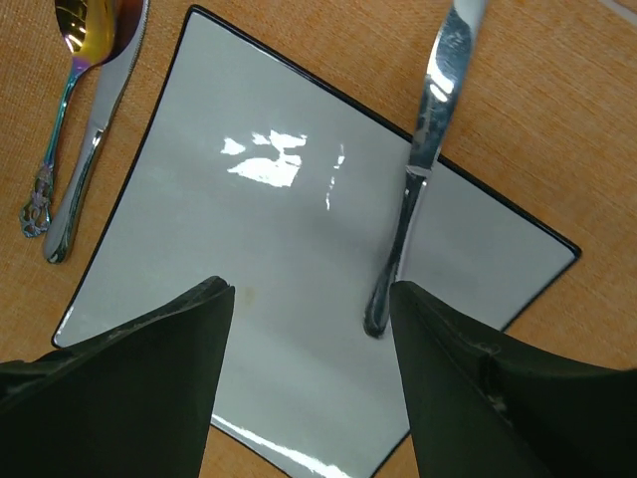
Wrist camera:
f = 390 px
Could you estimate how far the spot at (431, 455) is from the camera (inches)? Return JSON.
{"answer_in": 3.8}

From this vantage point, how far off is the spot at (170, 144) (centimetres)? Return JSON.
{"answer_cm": 20.5}

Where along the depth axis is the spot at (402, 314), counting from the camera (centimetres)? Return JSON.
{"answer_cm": 12.9}

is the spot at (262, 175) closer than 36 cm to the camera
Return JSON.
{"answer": true}

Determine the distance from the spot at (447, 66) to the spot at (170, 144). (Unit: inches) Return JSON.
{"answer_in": 5.6}

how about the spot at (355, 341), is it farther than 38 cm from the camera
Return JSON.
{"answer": false}

